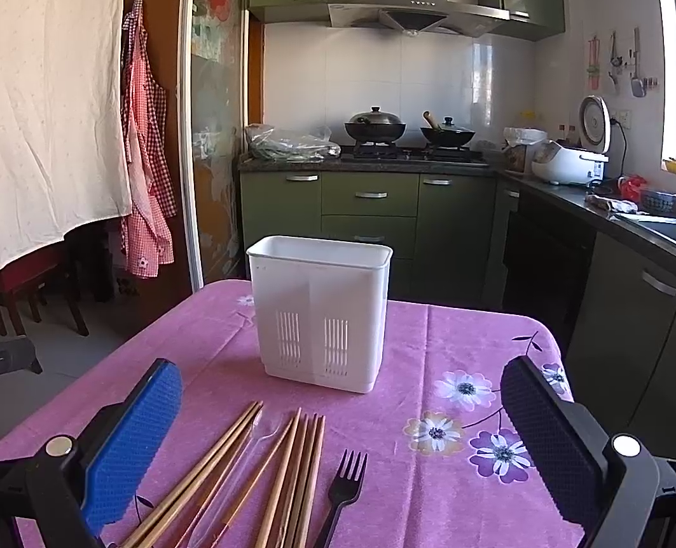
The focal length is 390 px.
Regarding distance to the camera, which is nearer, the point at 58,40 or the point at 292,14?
the point at 58,40

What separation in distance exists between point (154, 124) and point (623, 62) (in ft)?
6.729

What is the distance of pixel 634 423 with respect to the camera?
72.7 cm

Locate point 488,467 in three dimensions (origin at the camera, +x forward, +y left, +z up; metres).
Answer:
(0.317, -0.140, -0.183)

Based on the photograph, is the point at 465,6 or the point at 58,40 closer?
the point at 58,40

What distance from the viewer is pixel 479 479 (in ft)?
1.002

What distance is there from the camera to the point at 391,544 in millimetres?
249

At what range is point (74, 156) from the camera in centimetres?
105.0

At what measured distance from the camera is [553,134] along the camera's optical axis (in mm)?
1933

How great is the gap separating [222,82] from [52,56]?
864 mm

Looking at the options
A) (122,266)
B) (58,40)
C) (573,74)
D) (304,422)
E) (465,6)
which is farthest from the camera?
(573,74)

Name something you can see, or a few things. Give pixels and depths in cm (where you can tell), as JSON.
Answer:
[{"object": "black plastic fork", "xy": [334, 511], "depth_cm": 27.9}, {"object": "clear plastic spoon", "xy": [229, 479]}]

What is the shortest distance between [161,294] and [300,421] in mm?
1269

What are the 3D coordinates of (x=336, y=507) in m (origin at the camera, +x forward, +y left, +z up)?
(0.283, 0.001, -0.194)

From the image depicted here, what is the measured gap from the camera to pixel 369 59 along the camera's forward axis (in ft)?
6.852

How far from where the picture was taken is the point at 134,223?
1.219 metres

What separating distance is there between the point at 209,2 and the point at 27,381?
6.108ft

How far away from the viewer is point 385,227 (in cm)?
192.0
